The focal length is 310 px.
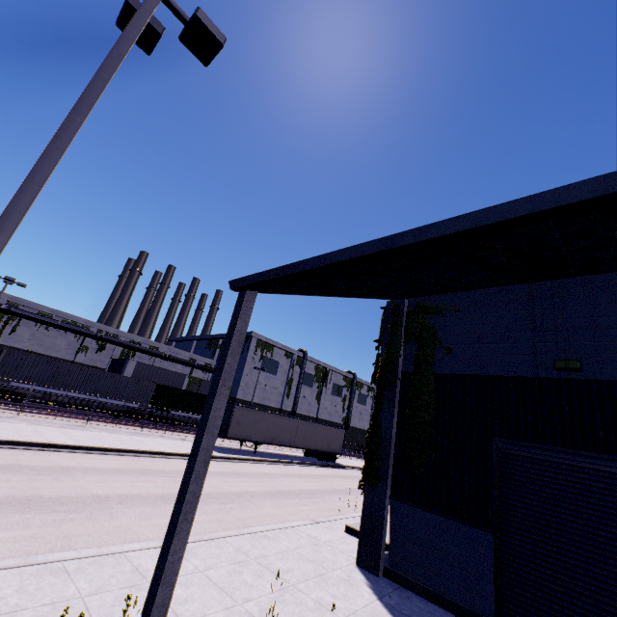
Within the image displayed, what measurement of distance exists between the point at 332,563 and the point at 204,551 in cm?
324

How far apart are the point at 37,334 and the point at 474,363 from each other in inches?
1976

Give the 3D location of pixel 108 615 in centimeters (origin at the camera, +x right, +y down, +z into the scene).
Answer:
(-293, 449, 452)

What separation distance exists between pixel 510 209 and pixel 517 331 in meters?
6.31

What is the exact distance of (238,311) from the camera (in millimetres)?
5734

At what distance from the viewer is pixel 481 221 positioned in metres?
3.06

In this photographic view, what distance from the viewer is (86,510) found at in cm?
862

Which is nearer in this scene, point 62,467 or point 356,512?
point 62,467

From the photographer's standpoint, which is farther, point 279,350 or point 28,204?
point 279,350

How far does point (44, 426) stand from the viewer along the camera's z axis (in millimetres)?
19984

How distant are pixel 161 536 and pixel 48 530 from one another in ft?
8.14

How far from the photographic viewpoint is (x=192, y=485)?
4730 millimetres

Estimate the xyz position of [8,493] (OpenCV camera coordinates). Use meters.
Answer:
(-8.44, 5.19, 8.67)

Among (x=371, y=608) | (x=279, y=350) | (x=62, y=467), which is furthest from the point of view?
(x=279, y=350)

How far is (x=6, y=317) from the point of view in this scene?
123 feet

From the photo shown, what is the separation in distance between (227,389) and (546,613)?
7.49 m

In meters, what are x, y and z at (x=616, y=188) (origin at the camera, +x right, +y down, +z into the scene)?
(2.41, -0.94, 2.42)

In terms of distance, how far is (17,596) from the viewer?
4516 mm

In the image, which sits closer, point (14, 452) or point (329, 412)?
point (14, 452)

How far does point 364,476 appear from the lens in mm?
8812

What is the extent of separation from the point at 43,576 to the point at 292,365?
173ft

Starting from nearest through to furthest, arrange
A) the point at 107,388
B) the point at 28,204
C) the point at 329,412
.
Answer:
the point at 28,204
the point at 107,388
the point at 329,412

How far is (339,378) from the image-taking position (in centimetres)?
6825
